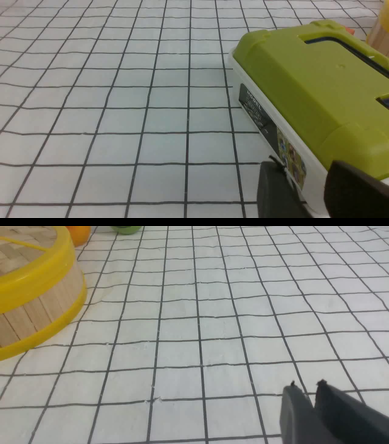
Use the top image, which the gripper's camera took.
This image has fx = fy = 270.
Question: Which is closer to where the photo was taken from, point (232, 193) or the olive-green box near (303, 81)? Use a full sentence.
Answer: Between point (232, 193) and the olive-green box near (303, 81), the one more in the foreground is the olive-green box near (303, 81).

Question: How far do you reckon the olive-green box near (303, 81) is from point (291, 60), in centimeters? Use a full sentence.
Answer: distance from the olive-green box near (303, 81) to point (291, 60) is roughly 3.2 cm

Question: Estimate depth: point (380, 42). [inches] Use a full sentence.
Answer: From where the picture was taken, point (380, 42) is about 14.5 in away.

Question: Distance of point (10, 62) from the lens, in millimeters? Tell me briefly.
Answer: Point (10, 62) sits 426 mm from the camera.

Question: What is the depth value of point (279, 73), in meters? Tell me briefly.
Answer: In camera coordinates, point (279, 73) has a depth of 0.242 m.

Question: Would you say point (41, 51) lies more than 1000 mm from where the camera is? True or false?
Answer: False

